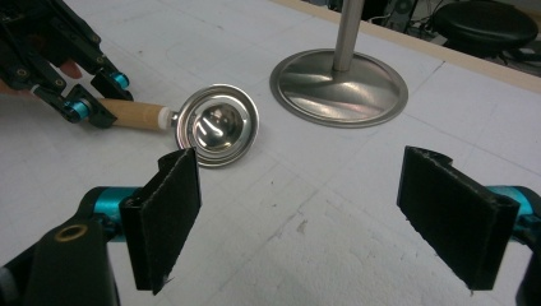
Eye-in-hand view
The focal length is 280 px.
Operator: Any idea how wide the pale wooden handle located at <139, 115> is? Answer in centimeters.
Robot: 2.2 cm
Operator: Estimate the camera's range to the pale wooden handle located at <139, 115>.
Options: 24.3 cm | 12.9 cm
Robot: 24.3 cm
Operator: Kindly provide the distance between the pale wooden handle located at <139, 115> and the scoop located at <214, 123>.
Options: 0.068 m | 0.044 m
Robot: 0.068 m
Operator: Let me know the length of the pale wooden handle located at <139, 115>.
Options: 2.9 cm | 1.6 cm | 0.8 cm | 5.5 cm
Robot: 5.5 cm
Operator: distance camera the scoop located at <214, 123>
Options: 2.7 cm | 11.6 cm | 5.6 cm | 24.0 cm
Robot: 24.0 cm
